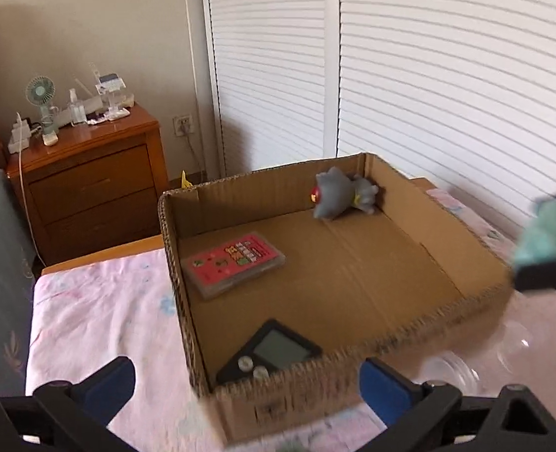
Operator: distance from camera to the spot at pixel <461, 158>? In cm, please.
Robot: around 57 cm
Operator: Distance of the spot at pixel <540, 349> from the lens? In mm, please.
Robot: around 269 mm
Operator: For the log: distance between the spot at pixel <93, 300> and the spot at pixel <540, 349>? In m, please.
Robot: around 0.44 m
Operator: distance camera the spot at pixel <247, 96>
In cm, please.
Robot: around 122 cm
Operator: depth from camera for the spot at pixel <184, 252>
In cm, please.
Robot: around 38 cm
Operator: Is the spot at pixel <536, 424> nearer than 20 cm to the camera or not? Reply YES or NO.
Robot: YES
